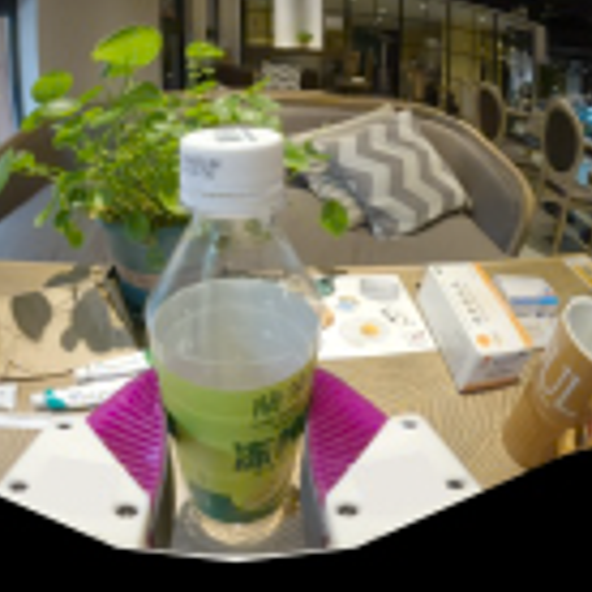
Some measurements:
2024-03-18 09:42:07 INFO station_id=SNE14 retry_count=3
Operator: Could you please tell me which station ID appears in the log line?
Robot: The station ID is SNE14.
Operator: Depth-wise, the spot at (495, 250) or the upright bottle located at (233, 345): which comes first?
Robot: The upright bottle located at (233, 345).
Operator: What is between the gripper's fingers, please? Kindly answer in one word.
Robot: Bottle
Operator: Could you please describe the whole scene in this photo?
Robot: A clear plastic item with a white cap and a green label stands between two magenta ribbed fingers above a wooden table. On the table there are also a leafy potted plant, a white and orange box, a printed sheet, some tubes and a brown cylindrical container. Behind the table is a cushioned seat with a zigzag-patterned pillow, with more chairs further back.
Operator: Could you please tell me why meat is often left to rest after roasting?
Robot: Resting lets the juices settle back through the meat, so it stays moister when sliced.
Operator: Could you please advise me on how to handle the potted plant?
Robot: Lift it by the pot with a steady grip and keep clear of the delicate leaves and stems.
